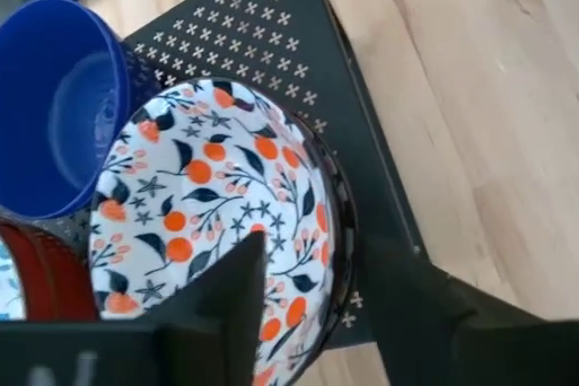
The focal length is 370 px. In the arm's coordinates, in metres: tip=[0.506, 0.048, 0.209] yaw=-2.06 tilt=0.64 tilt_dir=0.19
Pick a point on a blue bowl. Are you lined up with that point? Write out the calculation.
Blue bowl: pixel (45, 122)
Where the gripper would land, going straight down: (402, 242)
Error right in the picture ≈ -0.205 m
Error up in the picture ≈ 0.080 m
Picture right, in the arm's axes = (cos(yaw), sin(yaw)) = (cos(-2.06), sin(-2.06)) = (-0.470, -0.883)
Picture up, in the arm's axes = (-sin(yaw), cos(yaw)) = (0.883, -0.470)
Move = error right * picture right + error up * picture up = -0.205 * (-0.470, -0.883) + 0.080 * (0.883, -0.470) = (0.167, 0.143) m
New position = tip + move = (0.506, 0.048) + (0.167, 0.143) = (0.673, 0.191) m
Length of the move = sqrt(0.167^2 + 0.143^2) = 0.220 m
Lined up (within 0.02 m)? 0.220 >= 0.02, so no
